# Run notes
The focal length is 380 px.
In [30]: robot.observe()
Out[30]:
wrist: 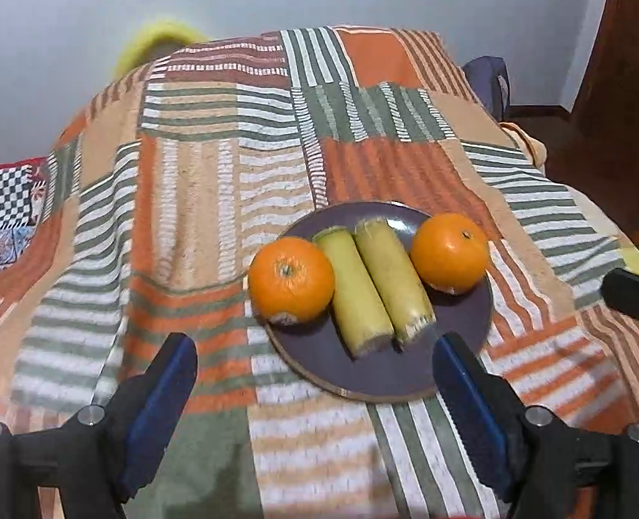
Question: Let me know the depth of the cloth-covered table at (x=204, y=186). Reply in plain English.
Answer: The distance between the lens and the cloth-covered table at (x=204, y=186) is 39.5 centimeters.

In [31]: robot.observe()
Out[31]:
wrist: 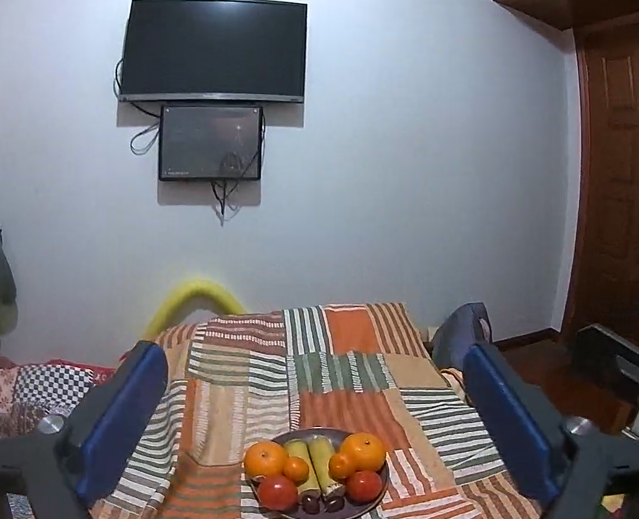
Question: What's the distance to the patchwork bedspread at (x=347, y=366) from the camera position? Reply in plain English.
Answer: The patchwork bedspread at (x=347, y=366) lies at roughly 78.0 centimeters from the camera.

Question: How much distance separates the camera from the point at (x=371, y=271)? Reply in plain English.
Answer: Seen from the camera, the point at (x=371, y=271) lies at a depth of 172.4 centimeters.

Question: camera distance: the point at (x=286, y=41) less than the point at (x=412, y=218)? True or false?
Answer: True.

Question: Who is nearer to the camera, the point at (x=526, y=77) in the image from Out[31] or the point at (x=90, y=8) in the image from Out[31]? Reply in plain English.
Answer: The point at (x=526, y=77) in the image from Out[31] and the point at (x=90, y=8) in the image from Out[31] differ in depth, and the closer of them is the point at (x=90, y=8) in the image from Out[31].

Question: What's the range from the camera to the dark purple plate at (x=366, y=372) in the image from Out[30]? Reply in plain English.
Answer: The camera is separated from the dark purple plate at (x=366, y=372) in the image from Out[30] by 27.2 centimeters.

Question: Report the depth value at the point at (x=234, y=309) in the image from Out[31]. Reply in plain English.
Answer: Measured from the camera, the point at (x=234, y=309) in the image from Out[31] is 156.3 centimeters away.

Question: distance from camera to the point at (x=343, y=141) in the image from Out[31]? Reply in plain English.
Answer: The point at (x=343, y=141) in the image from Out[31] has a depth from the camera of 156.5 centimeters.

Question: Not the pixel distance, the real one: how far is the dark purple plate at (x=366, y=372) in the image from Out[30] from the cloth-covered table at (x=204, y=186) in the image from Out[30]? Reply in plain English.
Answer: The distance of the dark purple plate at (x=366, y=372) in the image from Out[30] from the cloth-covered table at (x=204, y=186) in the image from Out[30] is about 25.8 centimeters.

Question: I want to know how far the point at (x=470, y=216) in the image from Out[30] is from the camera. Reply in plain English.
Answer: The depth of the point at (x=470, y=216) in the image from Out[30] is 38.1 centimeters.

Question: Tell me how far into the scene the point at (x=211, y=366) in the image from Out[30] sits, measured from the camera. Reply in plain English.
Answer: The point at (x=211, y=366) in the image from Out[30] is at a depth of 27.6 centimeters.

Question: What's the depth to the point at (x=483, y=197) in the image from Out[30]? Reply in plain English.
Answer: The z-distance from the camera to the point at (x=483, y=197) in the image from Out[30] is 40.7 centimeters.

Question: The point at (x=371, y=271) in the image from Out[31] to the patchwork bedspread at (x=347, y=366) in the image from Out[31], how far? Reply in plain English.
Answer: A string stretched from the point at (x=371, y=271) in the image from Out[31] to the patchwork bedspread at (x=347, y=366) in the image from Out[31] would measure 97.5 centimeters.

